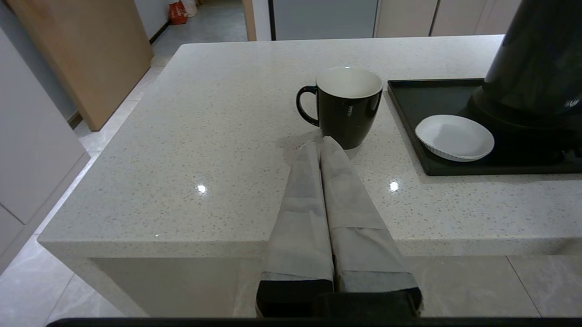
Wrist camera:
1. Can you see whether the point at (61, 291) or the mug @ (347, 105) is farther from the camera?
1. the mug @ (347, 105) 2. the point at (61, 291)
2
2. Has the point at (51, 264) got more than 200 centimetres of space between it and the camera?
1. Yes 2. No
2
3. The point at (187, 260) — depth?
1. 36.6 centimetres 2. 54.4 centimetres 3. 80.7 centimetres
1
4. How far back from the lens is the point at (542, 32)?
1. 146.7 centimetres 2. 39.1 centimetres 3. 75.7 centimetres
2
